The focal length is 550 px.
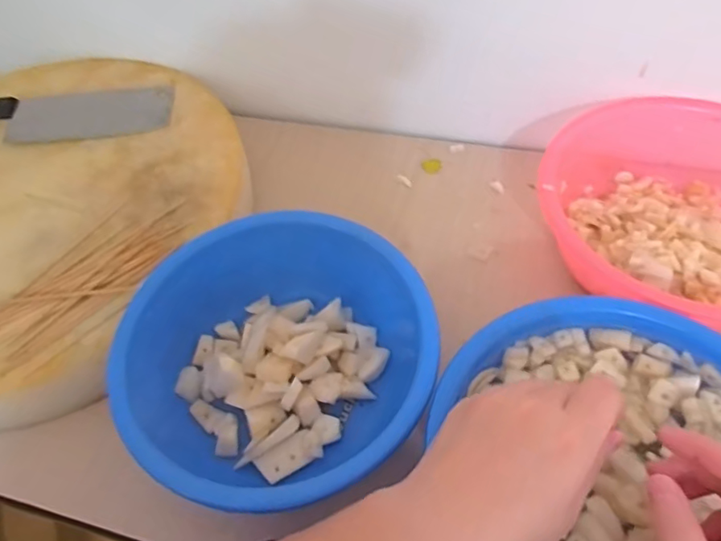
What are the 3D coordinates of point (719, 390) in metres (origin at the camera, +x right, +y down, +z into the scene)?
(0.229, 0.076, 0.365)

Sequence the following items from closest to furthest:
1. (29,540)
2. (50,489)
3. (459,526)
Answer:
(459,526) < (50,489) < (29,540)

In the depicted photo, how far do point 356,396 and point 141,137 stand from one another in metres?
0.344

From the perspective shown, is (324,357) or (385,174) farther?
(385,174)

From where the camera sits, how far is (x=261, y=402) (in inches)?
16.42

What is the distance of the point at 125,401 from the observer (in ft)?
1.198

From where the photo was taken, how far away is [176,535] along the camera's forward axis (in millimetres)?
390

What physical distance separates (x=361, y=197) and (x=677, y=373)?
0.314 m

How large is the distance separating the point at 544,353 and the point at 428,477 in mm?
146

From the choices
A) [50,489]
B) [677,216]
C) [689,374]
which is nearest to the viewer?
[689,374]

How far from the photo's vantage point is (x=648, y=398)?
1.183 feet

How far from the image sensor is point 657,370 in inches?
14.64

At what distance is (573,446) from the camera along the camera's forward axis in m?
0.264

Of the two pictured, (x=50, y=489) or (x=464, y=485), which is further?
(x=50, y=489)

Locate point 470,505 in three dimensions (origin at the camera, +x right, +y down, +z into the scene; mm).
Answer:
(51, 110, 265)

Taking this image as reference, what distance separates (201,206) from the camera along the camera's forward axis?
490 millimetres

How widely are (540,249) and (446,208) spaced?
0.314ft

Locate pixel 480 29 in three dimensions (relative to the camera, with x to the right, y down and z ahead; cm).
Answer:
(18.7, -37.8, 86.6)

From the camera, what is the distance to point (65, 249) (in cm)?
47.4

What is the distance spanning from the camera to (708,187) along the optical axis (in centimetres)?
52.6

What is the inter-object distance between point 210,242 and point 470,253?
0.232 metres

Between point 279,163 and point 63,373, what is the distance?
30.1cm

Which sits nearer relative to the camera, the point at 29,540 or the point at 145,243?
the point at 145,243
